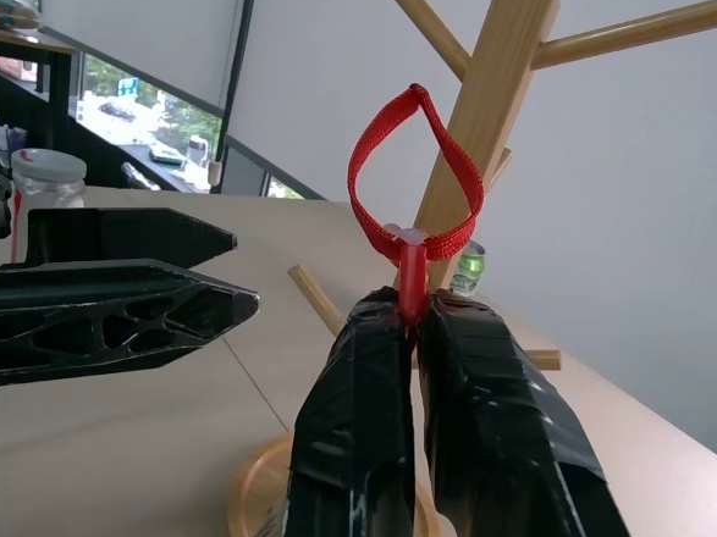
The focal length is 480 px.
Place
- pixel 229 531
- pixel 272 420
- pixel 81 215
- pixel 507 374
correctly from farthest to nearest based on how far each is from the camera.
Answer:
pixel 272 420
pixel 229 531
pixel 81 215
pixel 507 374

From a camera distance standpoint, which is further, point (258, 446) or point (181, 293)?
point (258, 446)

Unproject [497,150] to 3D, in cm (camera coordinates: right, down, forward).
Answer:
(5.1, -4.3, 17.6)

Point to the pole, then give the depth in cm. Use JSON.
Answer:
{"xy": [475, 133], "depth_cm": 17.7}

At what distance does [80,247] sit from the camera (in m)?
0.169

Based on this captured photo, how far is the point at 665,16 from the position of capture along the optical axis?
0.487 ft

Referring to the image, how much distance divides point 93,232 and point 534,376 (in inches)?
6.32

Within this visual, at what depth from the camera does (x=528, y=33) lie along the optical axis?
0.539 feet

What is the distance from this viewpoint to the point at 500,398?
61mm

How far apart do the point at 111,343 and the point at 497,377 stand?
8.1 cm

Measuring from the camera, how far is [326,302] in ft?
0.748

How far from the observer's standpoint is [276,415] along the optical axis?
360 millimetres

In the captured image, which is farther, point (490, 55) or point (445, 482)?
point (490, 55)

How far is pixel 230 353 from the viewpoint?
1.347 feet

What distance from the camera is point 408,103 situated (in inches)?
4.32

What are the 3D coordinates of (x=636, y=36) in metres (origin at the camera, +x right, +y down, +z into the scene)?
(0.091, -0.076, 0.154)

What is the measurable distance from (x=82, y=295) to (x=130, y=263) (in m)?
0.013
